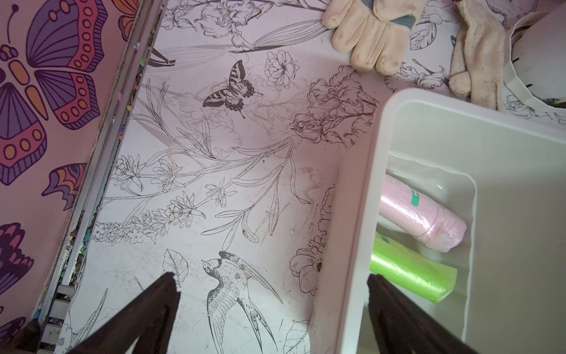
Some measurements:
Quick question: the pink roll located at 407,208 or the storage box located at 484,160, which is farther from the gripper's fingertips?
Answer: storage box
to line up with the green roll located at 425,277, should the gripper go left or right?
Answer: right
When the pink roll located at 407,208 is moved to the green roll located at 425,277, is the motion up or down in the image?
Answer: down
